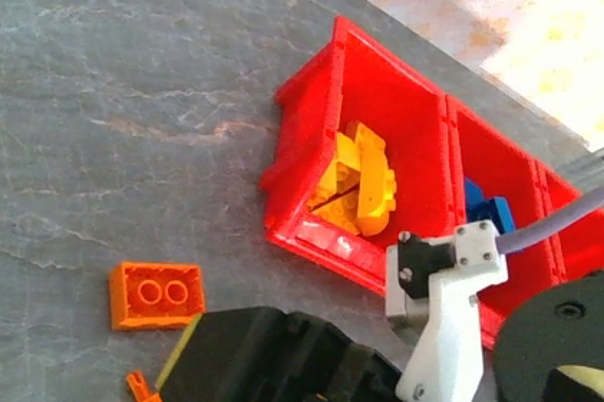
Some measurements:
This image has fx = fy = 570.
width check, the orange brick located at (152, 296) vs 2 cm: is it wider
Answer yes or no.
yes
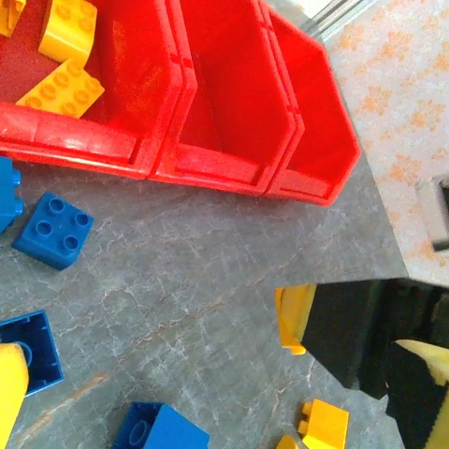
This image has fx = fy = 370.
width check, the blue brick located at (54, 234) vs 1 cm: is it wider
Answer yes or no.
yes
